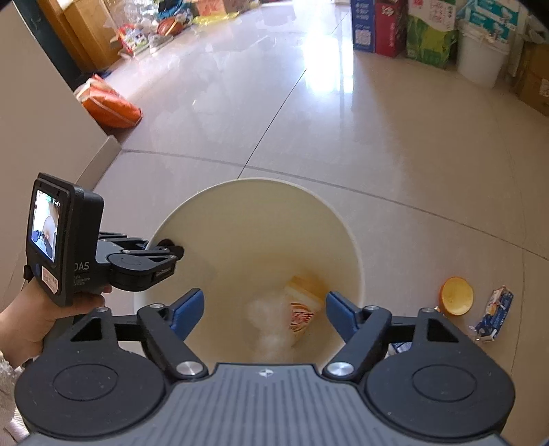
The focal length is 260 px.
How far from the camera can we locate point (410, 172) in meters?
0.564

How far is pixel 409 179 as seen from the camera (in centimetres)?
55.7

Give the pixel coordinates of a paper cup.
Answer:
(302, 307)

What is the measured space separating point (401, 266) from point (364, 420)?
19.90 inches

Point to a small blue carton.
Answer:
[494,314]

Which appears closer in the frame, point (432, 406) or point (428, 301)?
point (432, 406)

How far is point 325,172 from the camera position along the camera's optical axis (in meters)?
0.605

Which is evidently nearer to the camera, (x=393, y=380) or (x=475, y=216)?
(x=393, y=380)

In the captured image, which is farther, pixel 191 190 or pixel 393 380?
pixel 191 190

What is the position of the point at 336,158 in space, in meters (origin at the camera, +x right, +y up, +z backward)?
(0.151, 0.201, -0.616)

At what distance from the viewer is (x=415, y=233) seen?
50.7 cm

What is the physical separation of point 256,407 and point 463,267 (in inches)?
22.88

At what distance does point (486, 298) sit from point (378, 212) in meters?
0.329

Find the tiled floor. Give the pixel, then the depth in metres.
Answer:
(394, 153), 0.596 metres

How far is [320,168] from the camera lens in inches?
24.19

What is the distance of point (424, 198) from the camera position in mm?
534

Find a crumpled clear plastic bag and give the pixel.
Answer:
[265, 320]

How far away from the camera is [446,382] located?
45 mm

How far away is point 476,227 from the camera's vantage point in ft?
1.572

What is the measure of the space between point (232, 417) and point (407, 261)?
0.526 meters

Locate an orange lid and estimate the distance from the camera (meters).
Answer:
(456, 295), 0.401 meters

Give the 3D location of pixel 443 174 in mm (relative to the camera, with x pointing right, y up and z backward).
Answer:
(430, 162, -547)
